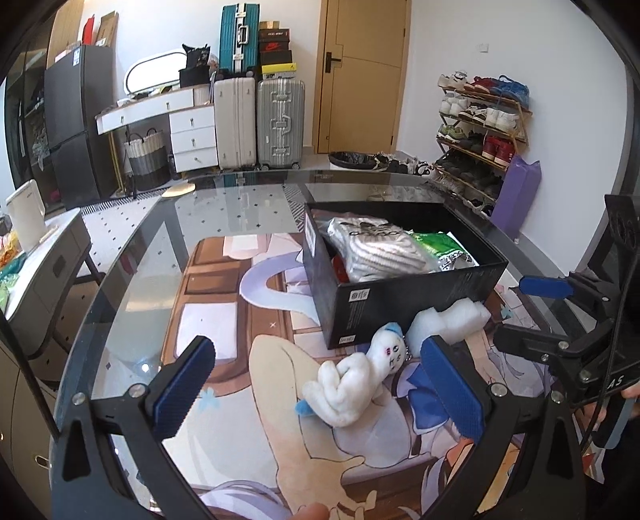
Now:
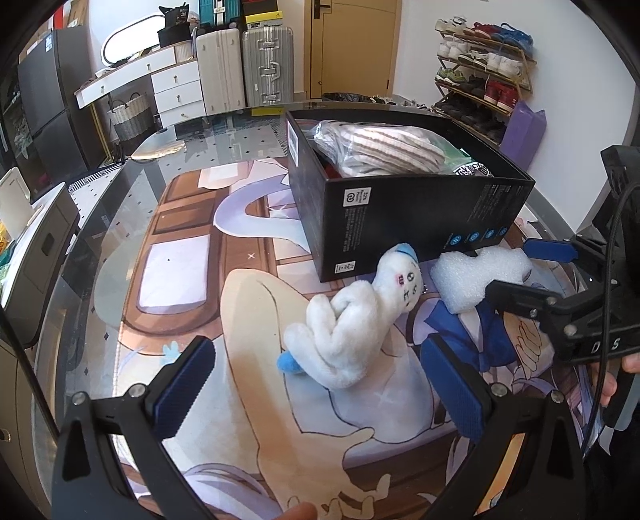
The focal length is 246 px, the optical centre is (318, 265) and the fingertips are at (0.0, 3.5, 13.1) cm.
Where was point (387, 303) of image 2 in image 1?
[377, 368]
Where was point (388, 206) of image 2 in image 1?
[381, 297]
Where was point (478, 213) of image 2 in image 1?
[455, 294]
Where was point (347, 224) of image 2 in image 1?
[350, 312]
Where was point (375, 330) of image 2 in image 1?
[367, 387]
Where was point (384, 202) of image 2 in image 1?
[378, 295]
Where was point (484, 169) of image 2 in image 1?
[465, 254]
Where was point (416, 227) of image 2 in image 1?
[402, 310]
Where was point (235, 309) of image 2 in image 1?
[261, 367]
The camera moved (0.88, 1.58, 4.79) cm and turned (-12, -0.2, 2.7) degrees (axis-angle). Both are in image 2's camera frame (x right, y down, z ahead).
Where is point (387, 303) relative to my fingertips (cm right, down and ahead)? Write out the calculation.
In image 1: (377, 368)
Lens distortion: small
Without the rotation = (377, 368) rotated by (12, 0.2, -2.7) degrees = (378, 309)
Parallax in x = 378 - 387 = -9 px, too small to triangulate
Depth by eye ≈ 11.7 cm
Right of the camera = (x - centre x) * depth / focal length = (387 - 318) * 11.7 / 246 = 3.3 cm
Down from the camera = (y - centre y) * depth / focal length = (303 - 265) * 11.7 / 246 = 1.8 cm
Offset = (right, down, depth) - fingertips = (3.3, 1.8, 11.7) - (0.0, 3.5, 13.1) = (3.3, -1.7, -1.4) cm
Between the fingers? no
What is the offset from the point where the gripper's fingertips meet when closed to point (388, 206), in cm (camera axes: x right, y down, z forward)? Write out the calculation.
In image 1: (381, 297)
Lens distortion: too large to triangulate
Depth by eye ≈ 11.6 cm
Right of the camera ≈ 3.4 cm
Down from the camera ≈ -2.9 cm
Offset = (right, down, depth) - fingertips = (3.4, -2.9, 11.6) - (0.0, 3.5, 13.1) = (3.4, -6.4, -1.5) cm
Between the fingers? no
